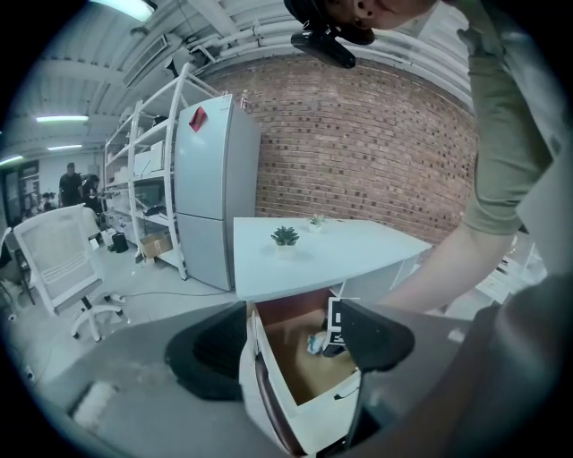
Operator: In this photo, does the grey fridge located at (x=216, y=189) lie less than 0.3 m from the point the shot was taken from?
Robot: no
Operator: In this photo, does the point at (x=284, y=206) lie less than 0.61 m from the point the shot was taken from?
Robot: no
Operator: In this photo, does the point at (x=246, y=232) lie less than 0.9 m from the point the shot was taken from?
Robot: yes
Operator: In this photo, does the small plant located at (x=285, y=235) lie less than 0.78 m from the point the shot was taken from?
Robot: yes
